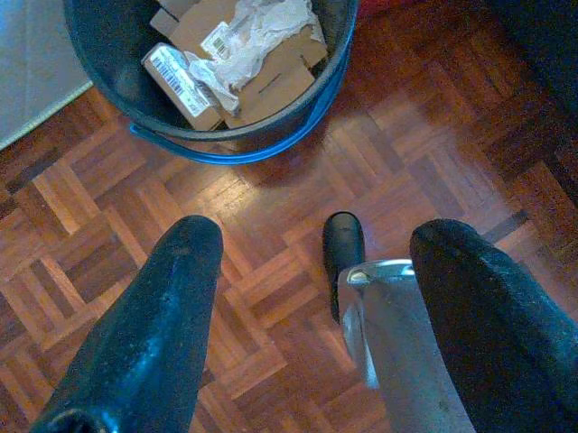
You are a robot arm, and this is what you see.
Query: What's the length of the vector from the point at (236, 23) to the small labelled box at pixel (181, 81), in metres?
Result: About 0.106 m.
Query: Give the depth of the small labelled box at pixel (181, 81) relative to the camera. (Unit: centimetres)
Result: About 46.8 cm.
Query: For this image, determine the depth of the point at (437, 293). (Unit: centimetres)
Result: About 9.0 cm.
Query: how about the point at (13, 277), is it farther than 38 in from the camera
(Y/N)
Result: N.
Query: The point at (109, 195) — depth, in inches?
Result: About 25.7 in.
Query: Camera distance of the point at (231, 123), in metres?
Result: About 0.472 m.
